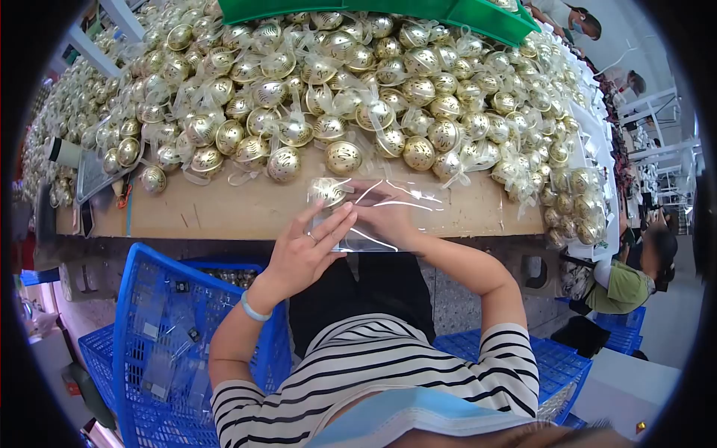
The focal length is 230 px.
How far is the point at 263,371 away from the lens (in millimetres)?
535

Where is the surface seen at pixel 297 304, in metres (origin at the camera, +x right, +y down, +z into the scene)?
(-0.157, 0.191, 0.521)

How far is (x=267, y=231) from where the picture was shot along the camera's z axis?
1.186 feet

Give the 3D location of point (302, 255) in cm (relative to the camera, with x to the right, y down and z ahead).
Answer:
(-7.9, 3.9, 29.7)

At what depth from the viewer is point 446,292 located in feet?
3.986

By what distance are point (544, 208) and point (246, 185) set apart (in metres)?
0.678

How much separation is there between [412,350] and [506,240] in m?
1.226

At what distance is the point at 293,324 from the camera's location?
1.670 feet

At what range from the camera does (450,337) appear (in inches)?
45.65

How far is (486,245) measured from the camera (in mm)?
1279

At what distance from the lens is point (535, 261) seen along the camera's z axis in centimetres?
135.7

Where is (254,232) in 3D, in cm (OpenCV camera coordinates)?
(-18.2, 1.1, 35.9)

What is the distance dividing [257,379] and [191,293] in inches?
16.49

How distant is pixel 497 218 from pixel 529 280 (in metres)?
1.351

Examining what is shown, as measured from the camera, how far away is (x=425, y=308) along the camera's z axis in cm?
56.4

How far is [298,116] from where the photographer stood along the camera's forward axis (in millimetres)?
318

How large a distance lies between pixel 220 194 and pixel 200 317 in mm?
626
